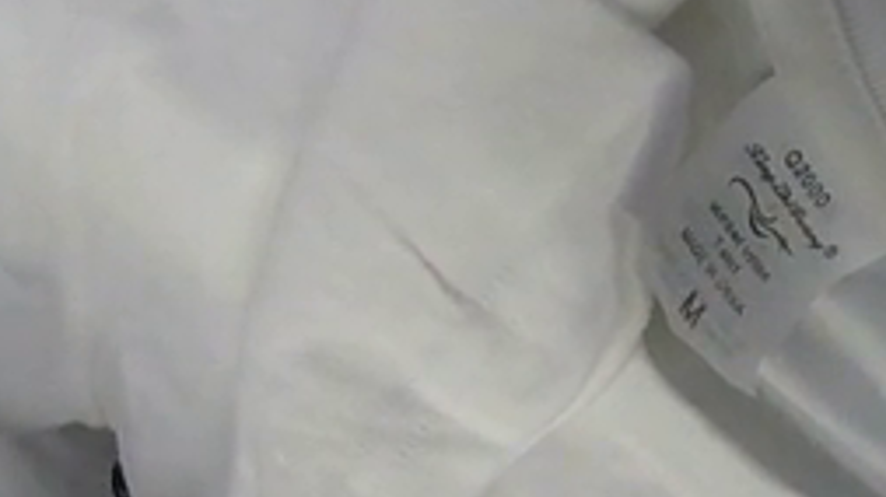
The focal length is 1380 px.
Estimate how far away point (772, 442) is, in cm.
19.9
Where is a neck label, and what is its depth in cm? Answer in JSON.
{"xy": [754, 225], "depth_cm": 18.1}
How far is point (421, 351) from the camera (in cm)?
21.8
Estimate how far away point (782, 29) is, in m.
0.166
